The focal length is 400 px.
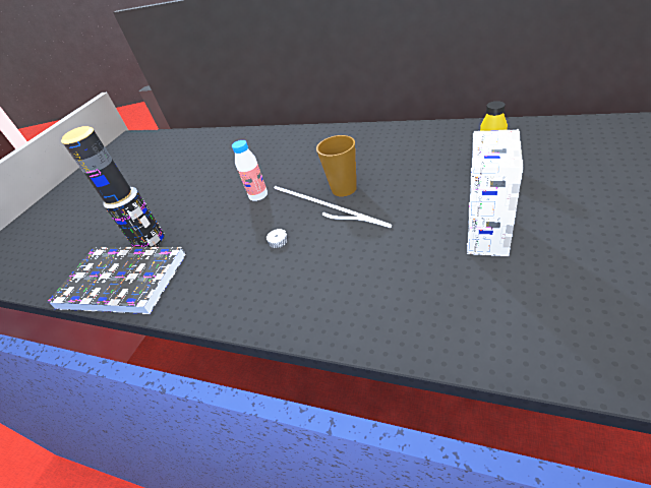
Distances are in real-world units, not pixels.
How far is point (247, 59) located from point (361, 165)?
62.5 cm

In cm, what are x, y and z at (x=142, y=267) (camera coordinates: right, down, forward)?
(-34.3, 4.5, 75.4)

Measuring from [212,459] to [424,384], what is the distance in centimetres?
31.1

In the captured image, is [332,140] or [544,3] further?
[544,3]

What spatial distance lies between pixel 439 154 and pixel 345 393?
2.383 feet

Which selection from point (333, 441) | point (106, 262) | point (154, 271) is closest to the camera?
point (333, 441)

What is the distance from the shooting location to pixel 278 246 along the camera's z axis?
751 millimetres

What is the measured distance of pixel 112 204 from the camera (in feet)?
2.444

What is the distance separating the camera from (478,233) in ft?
2.013

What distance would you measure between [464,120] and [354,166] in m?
0.349

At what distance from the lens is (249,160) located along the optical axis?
822 millimetres

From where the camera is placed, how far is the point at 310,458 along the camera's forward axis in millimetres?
407

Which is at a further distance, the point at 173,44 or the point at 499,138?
the point at 173,44

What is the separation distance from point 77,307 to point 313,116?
0.903 meters

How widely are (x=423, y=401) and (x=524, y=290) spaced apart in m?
0.648

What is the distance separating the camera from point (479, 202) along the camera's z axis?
22.63 inches

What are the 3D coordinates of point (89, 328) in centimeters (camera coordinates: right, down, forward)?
(-74.5, 26.8, 126.3)

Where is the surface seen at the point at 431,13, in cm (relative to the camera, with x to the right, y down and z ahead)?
(26.9, -58.4, 101.7)

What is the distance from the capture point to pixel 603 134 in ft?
2.660

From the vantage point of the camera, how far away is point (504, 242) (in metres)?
0.612

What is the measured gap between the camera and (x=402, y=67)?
1.131m

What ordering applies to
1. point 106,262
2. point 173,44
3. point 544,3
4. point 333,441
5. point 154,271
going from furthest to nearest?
point 173,44
point 544,3
point 106,262
point 154,271
point 333,441
